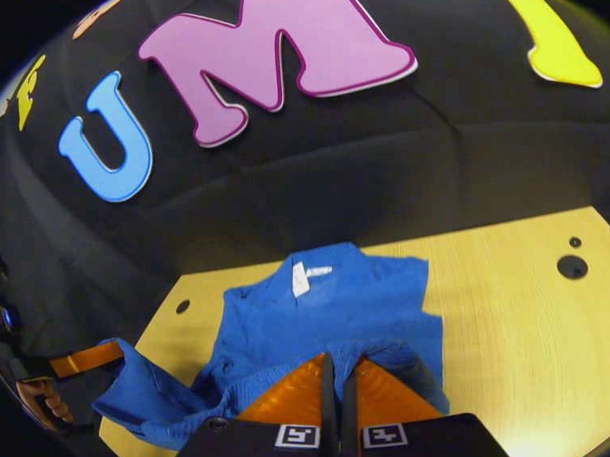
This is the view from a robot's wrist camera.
the camera and the garment near <322, 314> more than 300 mm apart?
Answer: Yes.
Determine whether point <300, 302> is positioned farther from the camera than point <470, 286>.
Answer: Yes.
Measure the straight-line distance from point <329, 81> to the garment near <322, 314>. Report lengths in mm. Digits only.
Answer: 379
Estimate depth: point <525, 289>. Report lengths in mm. Digits only.
Answer: 256
Please determine how far apart point <206, 315> and point <470, 286> are. Report lengths in mm. Digits only.
Answer: 540
What depth would a depth sensor at the camera report for point <490, 177>, in mm? Digits only.
Answer: 319
